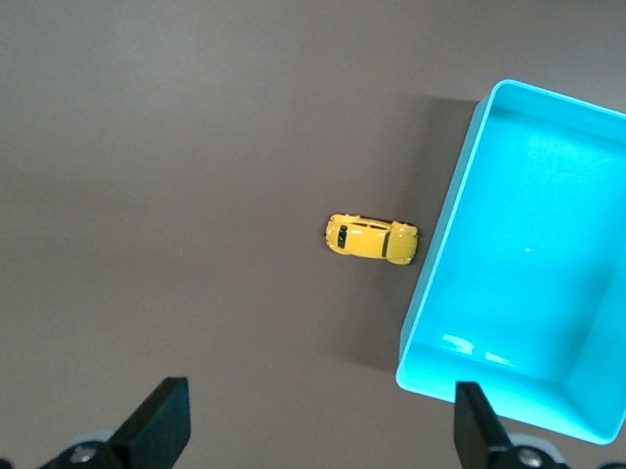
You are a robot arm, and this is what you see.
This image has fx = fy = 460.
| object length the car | 4.1 in |
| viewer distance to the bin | 21.4 in |
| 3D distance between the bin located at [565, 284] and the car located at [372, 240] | 9.6 in |
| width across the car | 1.8 in |
